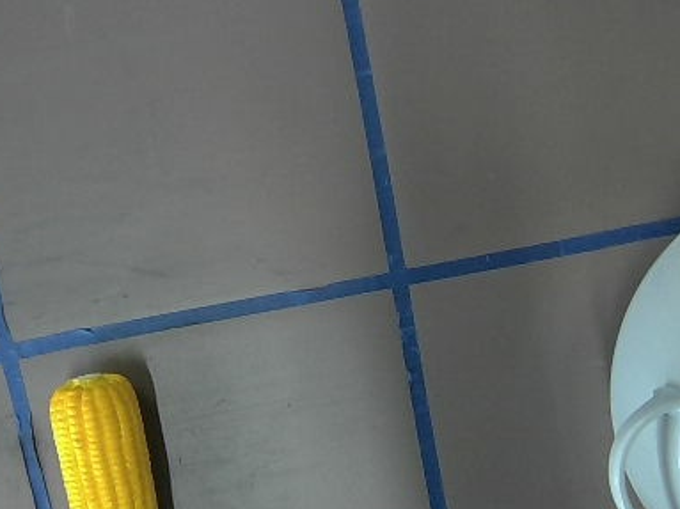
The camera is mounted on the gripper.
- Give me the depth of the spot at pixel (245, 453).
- 498 mm.
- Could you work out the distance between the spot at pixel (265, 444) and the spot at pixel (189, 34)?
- 247 mm.
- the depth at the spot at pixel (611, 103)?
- 485 mm.
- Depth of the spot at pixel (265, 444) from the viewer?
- 498 mm.
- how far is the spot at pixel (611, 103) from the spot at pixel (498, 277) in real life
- 120 mm.
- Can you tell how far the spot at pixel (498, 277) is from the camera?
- 492 mm.
